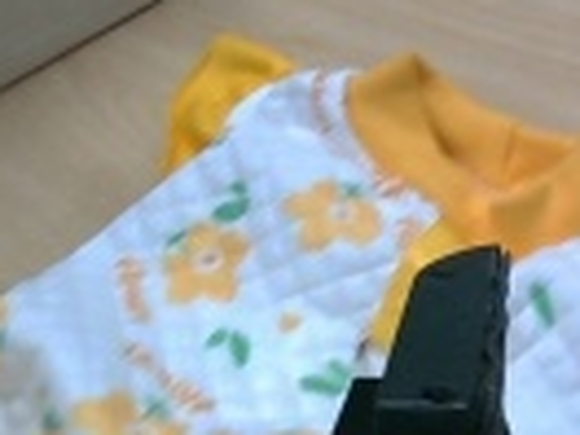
1. Who is nearer to the camera, the surface at (388,195) or the surface at (2,204)? Answer in a sentence.
The surface at (388,195) is nearer.
2. Who is nearer to the camera, the surface at (569,217) or the surface at (37,134)? Answer in a sentence.
The surface at (569,217) is nearer.
3. Who is nearer to the camera, the surface at (182,28) or the surface at (380,199)? Answer in a sentence.
The surface at (380,199) is nearer.
4. What distance separates the surface at (388,195) from the surface at (569,217)? In centimeters, please. Tell me briefly.
Just about 5.7 centimeters.
5. What's the distance to the surface at (450,235) from the camera position? In centimeters, please. Tell me briefly.
Maybe 29.4 centimeters.
